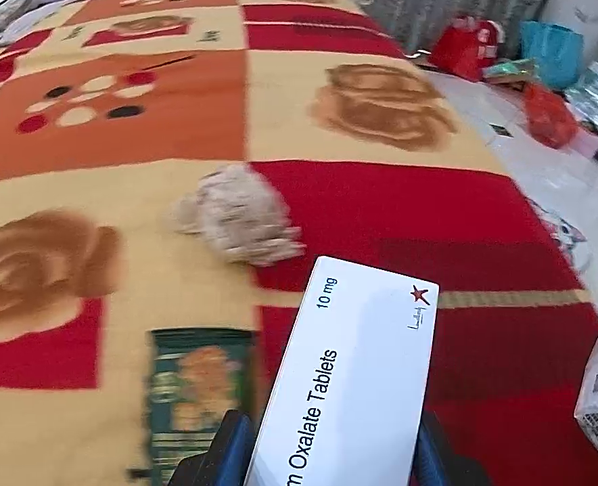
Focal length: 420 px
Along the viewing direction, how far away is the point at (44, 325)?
19.4 cm.
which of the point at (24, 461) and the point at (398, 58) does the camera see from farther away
The point at (398, 58).
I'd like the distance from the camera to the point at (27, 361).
17.8 cm.
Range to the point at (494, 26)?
177.0 cm.
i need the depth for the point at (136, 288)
21.5 cm.
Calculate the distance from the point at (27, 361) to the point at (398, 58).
53.2 cm.
